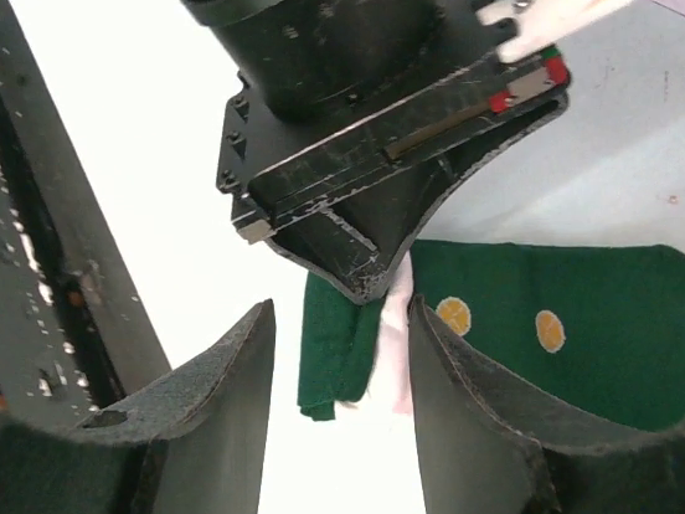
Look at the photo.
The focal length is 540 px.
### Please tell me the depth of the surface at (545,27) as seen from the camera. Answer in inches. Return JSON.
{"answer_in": 4.7}

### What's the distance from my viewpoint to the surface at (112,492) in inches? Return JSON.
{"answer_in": 1.9}

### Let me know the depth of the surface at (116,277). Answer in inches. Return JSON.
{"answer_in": 11.0}

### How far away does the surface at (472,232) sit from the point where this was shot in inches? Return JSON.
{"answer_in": 10.0}

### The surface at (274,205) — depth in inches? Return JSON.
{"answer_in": 5.8}

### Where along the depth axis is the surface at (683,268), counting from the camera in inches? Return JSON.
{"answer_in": 9.2}

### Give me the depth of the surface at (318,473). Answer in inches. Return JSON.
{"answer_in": 9.6}

